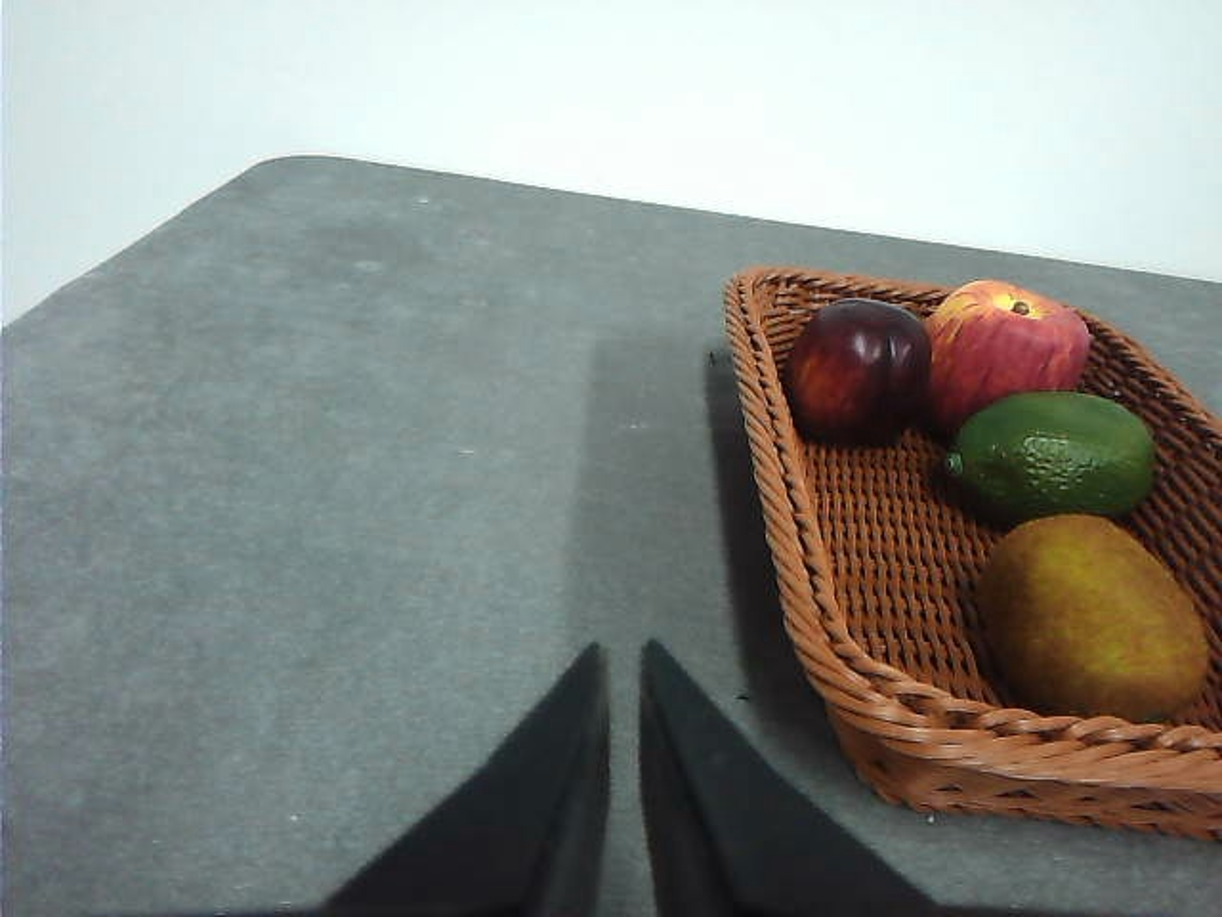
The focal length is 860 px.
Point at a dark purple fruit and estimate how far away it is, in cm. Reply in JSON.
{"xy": [860, 369], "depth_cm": 36.5}
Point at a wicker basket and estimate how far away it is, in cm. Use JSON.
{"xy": [869, 660], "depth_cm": 20.4}
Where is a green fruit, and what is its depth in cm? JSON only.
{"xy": [1054, 453], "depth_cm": 32.8}
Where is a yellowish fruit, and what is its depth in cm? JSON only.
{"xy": [1093, 616], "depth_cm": 25.1}
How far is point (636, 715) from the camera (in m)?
0.26
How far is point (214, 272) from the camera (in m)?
0.48
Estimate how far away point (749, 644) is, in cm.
29.1
